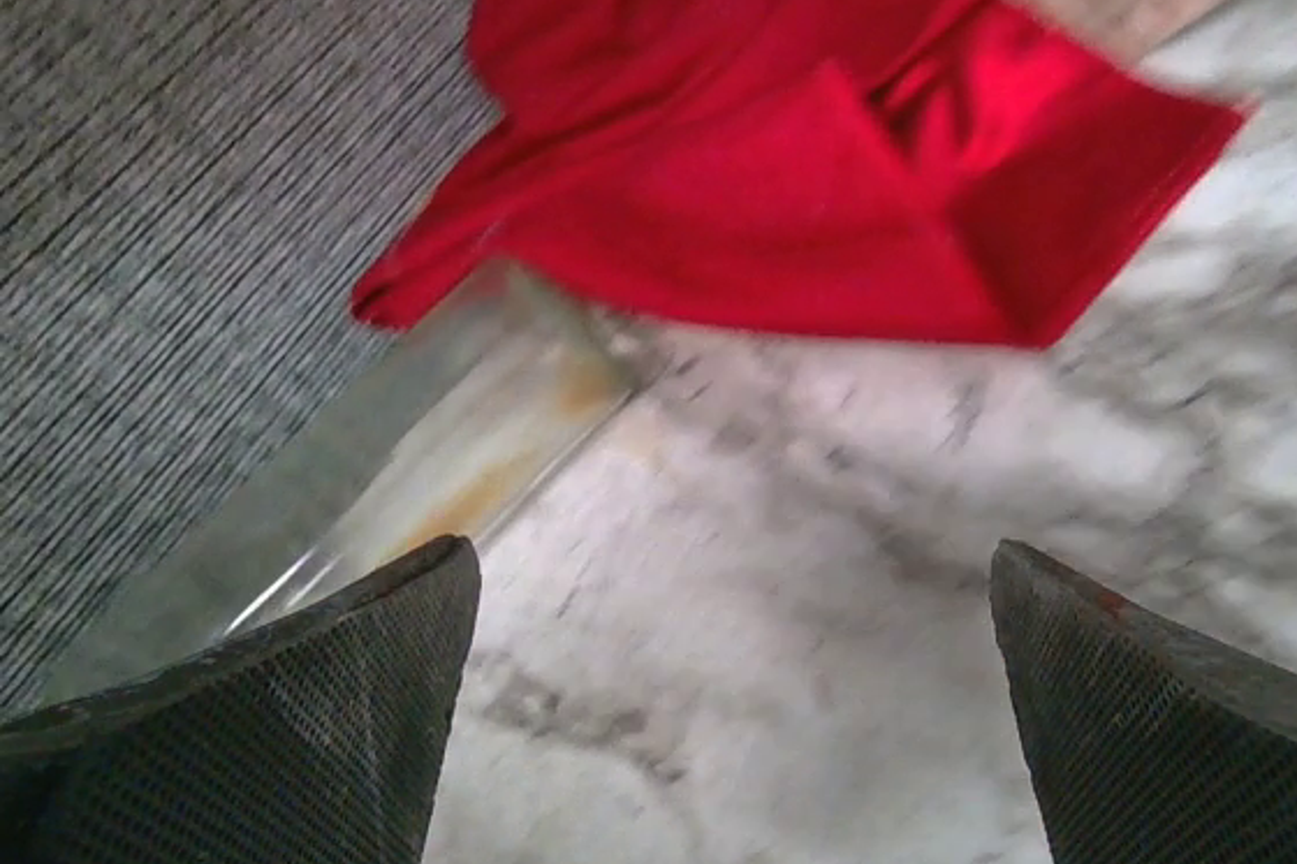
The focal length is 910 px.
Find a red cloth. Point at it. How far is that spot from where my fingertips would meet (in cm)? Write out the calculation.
Where the fingertips would meet: pixel (702, 557), depth ≈ 15.0 cm
Red cloth: pixel (749, 137), depth ≈ 28.9 cm
Forward = object depth − fingertip depth = 28.9 − 15.0 = 13.9 cm
Right of the fingertips ≈ 0.9 cm
Down from the fingertips ≈ -11.7 cm
Distance = √(forward² + right² + down²) = √(13.9² + 0.9² + (-11.7)²) = 18.2 cm
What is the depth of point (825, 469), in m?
0.273
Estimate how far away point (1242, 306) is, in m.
0.255
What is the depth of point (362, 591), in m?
0.116
